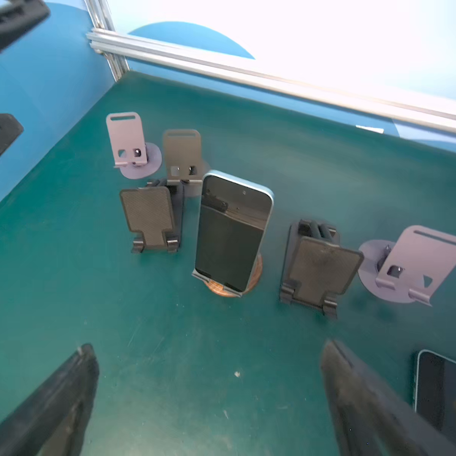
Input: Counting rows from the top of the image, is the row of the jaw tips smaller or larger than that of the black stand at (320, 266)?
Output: larger
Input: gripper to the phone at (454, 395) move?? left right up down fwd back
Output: 272mm to the right, 206mm down and 98mm forward
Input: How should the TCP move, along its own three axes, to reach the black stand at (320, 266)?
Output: 134mm to the right, 97mm down and 169mm forward
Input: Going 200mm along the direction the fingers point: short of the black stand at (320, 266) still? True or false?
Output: false
